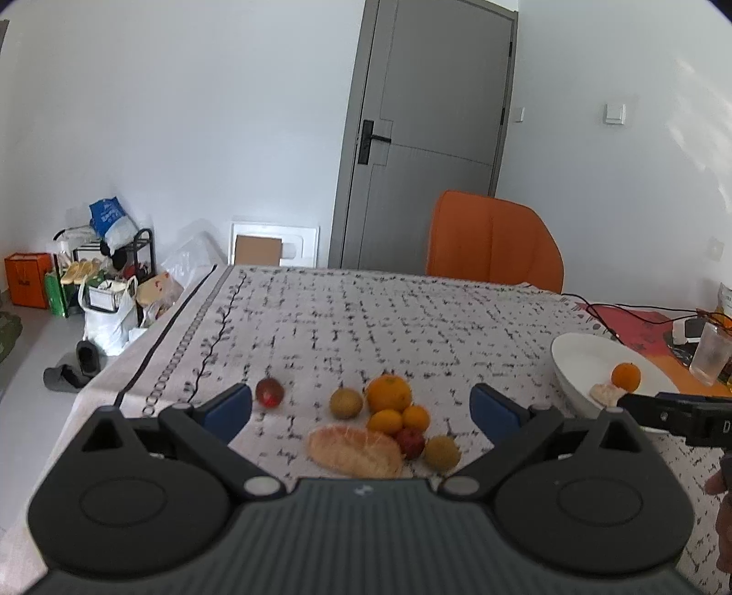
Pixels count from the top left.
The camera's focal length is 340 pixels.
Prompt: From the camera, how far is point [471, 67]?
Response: about 145.4 cm

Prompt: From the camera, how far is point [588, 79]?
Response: about 93.9 cm

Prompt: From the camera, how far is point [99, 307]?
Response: about 126.8 cm

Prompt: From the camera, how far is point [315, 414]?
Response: about 26.8 cm

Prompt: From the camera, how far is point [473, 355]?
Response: about 38.0 cm

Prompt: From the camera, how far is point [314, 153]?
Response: about 157.4 cm

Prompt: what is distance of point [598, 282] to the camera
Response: about 103.7 cm

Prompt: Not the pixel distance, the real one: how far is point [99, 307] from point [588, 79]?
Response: about 241.5 cm

